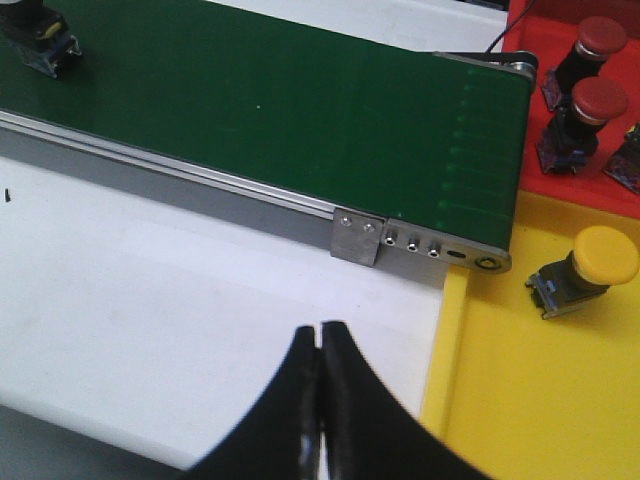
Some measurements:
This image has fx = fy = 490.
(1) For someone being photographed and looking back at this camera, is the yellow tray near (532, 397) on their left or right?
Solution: Left.
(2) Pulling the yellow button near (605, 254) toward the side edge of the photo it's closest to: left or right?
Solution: Right.
